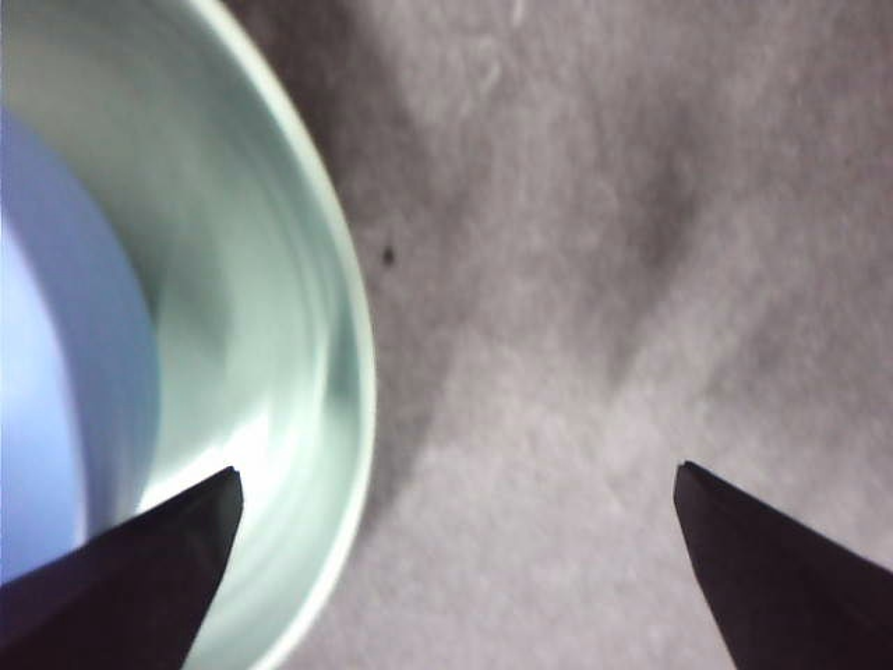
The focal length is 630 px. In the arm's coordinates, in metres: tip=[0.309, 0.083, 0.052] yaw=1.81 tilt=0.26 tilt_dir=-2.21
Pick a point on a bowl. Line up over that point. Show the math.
Bowl: at (42, 351)
Going straight down, the gripper lands at: (481, 435)
Error right in the image ≈ -0.049 m
Error up in the image ≈ 0.032 m
Image right, in the arm's axes = (cos(yaw), sin(yaw)) = (cos(1.81), sin(1.81)) = (-0.237, 0.972)
Image up, in the arm's axes = (-sin(yaw), cos(yaw)) = (-0.972, -0.237)
Move = error right × image right + error up × image up = -0.049 × (-0.237, 0.972) + 0.032 × (-0.972, -0.237) = (-0.019, -0.055) m
New position = tip + move = (0.309, 0.083) + (-0.019, -0.055) = (0.290, 0.028) m
Length of the move = √((-0.019)² + (-0.055)²) = 0.058 m
Lined up already (within 0.02 m)? 0.058 ≥ 0.02, so no
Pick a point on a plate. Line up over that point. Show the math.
Plate: at (264, 351)
Going straight down, the gripper lands at: (481, 435)
Error right in the image ≈ -0.052 m
Error up in the image ≈ 0.019 m
Image right, in the arm's axes = (cos(yaw), sin(yaw)) = (cos(1.81), sin(1.81)) = (-0.237, 0.972)
Image up, in the arm's axes = (-sin(yaw), cos(yaw)) = (-0.972, -0.237)
Move = error right × image right + error up × image up = -0.052 × (-0.237, 0.972) + 0.019 × (-0.972, -0.237) = (-0.006, -0.055) m
New position = tip + move = (0.309, 0.083) + (-0.006, -0.055) = (0.303, 0.028) m
Length of the move = √((-0.006)² + (-0.055)²) = 0.055 m
Lined up already (within 0.02 m)? 0.055 ≥ 0.02, so no
